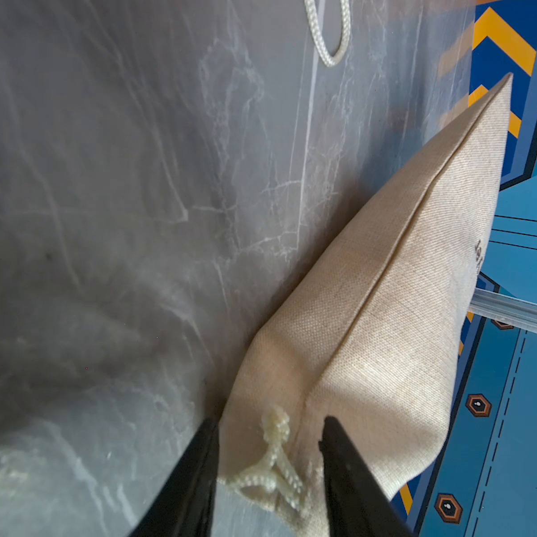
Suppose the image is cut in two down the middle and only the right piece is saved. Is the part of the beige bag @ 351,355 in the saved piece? yes
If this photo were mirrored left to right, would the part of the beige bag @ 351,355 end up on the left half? yes
